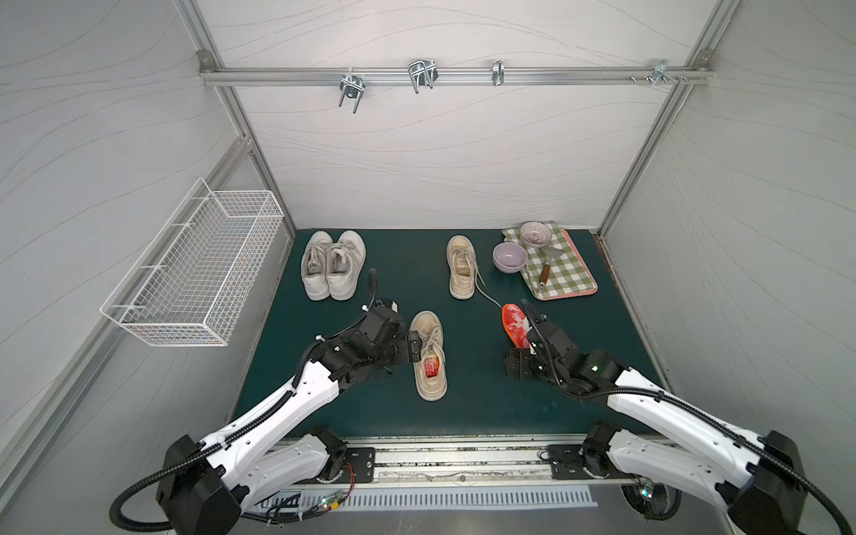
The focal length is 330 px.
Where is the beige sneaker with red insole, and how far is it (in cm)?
(460, 249), 107.9 cm
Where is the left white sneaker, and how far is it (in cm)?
(314, 267), 104.0 cm
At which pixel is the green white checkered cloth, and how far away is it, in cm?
(560, 276), 109.9 cm
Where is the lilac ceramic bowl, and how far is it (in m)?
(508, 257), 1.125 m
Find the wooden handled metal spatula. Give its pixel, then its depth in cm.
(551, 254), 113.6 cm
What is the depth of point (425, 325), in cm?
94.2
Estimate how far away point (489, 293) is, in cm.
106.4
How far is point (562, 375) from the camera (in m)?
0.595
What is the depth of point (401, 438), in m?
0.816
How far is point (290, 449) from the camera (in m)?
0.581
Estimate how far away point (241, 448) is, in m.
0.424
